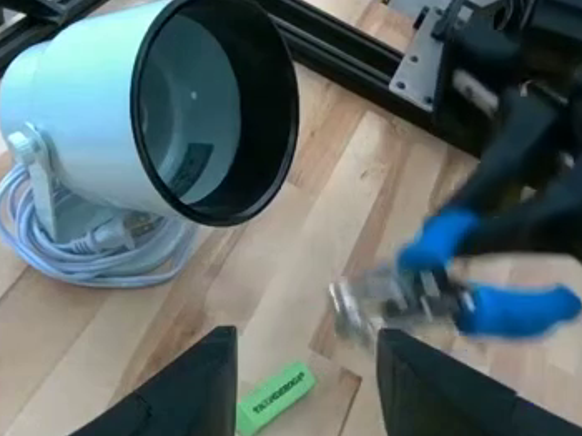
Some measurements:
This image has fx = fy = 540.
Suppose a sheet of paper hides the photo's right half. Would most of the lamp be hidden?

No.

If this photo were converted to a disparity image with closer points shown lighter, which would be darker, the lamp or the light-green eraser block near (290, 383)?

The light-green eraser block.

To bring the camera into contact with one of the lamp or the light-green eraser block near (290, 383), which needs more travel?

The light-green eraser block.

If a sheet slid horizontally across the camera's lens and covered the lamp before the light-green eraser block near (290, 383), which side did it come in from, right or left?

Left.

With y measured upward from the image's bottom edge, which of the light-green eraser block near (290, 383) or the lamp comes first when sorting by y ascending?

The light-green eraser block.

